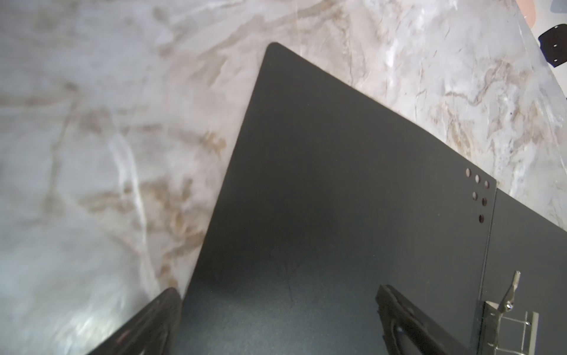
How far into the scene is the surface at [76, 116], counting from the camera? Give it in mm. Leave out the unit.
82
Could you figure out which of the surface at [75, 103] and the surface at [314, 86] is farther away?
surface at [314, 86]
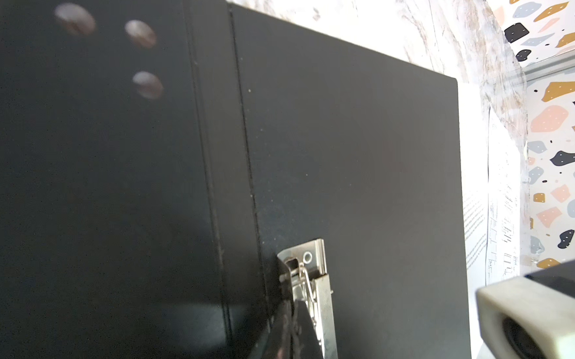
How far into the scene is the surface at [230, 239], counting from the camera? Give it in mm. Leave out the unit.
88
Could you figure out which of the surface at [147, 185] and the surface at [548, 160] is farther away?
surface at [548, 160]
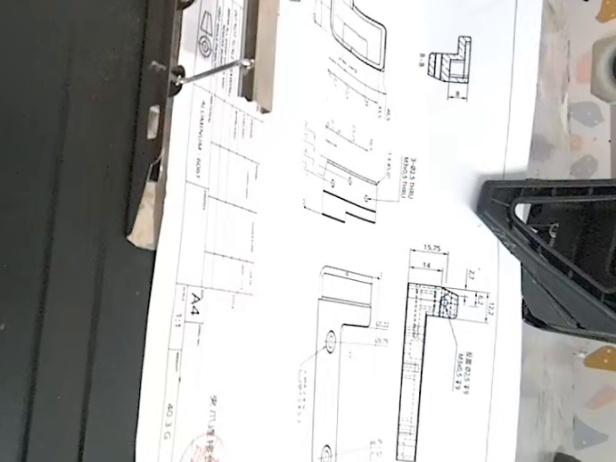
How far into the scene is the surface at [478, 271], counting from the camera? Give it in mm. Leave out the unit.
307
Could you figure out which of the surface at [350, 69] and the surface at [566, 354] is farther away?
surface at [566, 354]
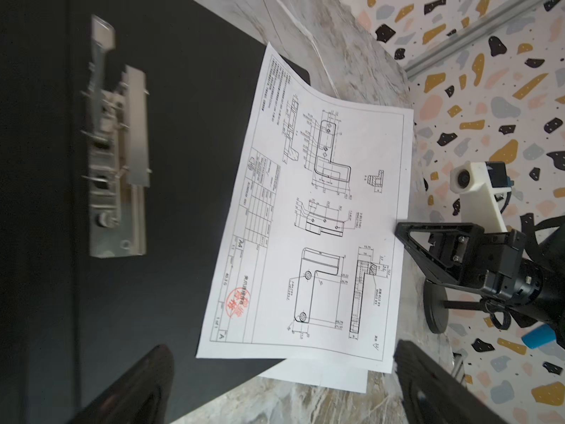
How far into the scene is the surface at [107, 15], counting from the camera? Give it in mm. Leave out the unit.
167
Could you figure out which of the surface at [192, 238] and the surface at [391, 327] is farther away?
surface at [391, 327]
